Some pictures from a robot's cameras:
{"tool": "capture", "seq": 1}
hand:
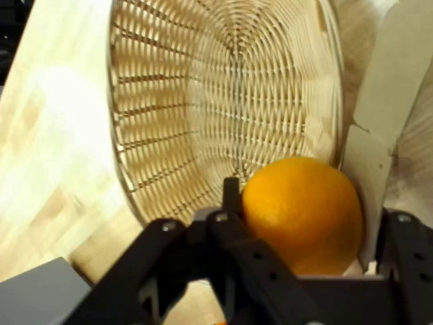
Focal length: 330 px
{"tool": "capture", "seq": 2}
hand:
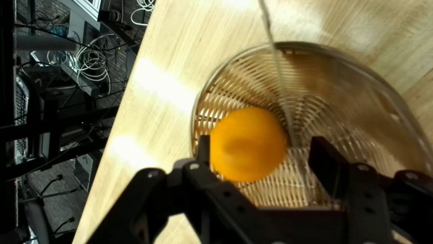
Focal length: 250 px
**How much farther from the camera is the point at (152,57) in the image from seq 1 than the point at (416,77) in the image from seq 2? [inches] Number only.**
3.9

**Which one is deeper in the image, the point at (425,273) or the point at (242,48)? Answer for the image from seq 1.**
point at (242,48)

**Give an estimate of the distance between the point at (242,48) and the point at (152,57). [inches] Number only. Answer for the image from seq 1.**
2.8

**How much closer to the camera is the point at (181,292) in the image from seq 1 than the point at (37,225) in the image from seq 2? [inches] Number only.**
89.4

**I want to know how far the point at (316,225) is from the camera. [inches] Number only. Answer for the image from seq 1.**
4.7

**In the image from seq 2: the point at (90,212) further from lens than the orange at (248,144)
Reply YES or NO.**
YES

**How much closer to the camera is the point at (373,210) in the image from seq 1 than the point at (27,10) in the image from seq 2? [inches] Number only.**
78.5

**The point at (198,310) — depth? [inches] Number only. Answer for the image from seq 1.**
13.7

